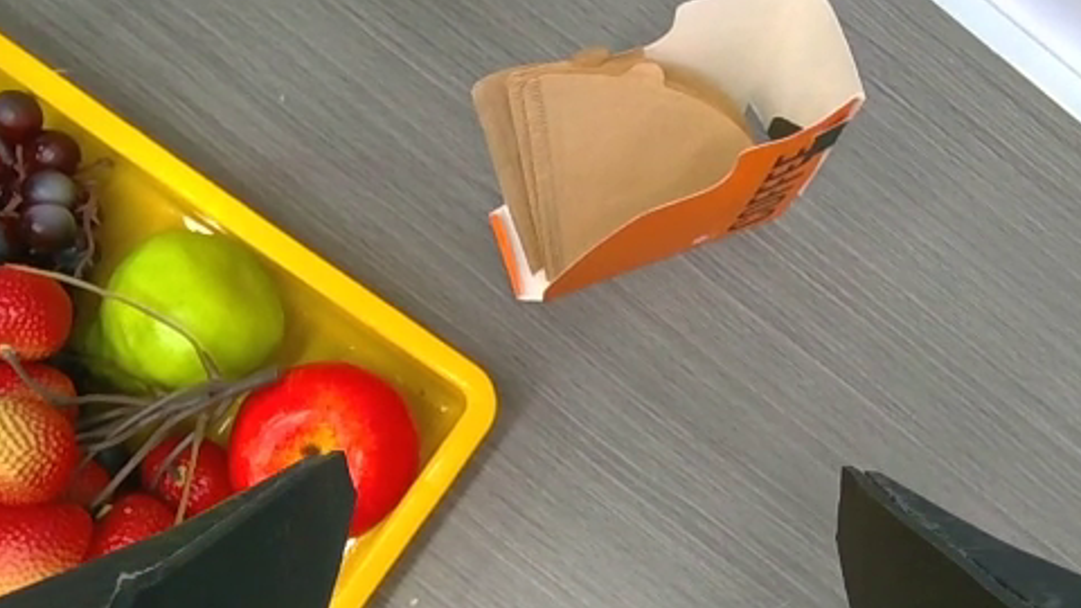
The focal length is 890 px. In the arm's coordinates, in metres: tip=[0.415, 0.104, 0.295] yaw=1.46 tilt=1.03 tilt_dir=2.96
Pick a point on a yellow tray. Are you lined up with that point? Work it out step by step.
Yellow tray: at (438, 399)
Spot straight below the gripper: (530, 500)
Gap right in the image ≈ -0.046 m
Gap up in the image ≈ 0.047 m
Image right, in the arm's axes = (cos(yaw), sin(yaw)) = (cos(1.46), sin(1.46)) = (0.111, 0.994)
Image up, in the arm's axes = (-sin(yaw), cos(yaw)) = (-0.994, 0.111)
Move = gap right · image right + gap up · image up = -0.046 · (0.111, 0.994) + 0.047 · (-0.994, 0.111) = (-0.052, -0.041) m
New position = tip + move = (0.415, 0.104) + (-0.052, -0.041) = (0.363, 0.063) m
Distance to move = √((-0.052)² + (-0.041)²) = 0.066 m
Lined up (within 0.02 m)? 0.066 ≥ 0.02, so no
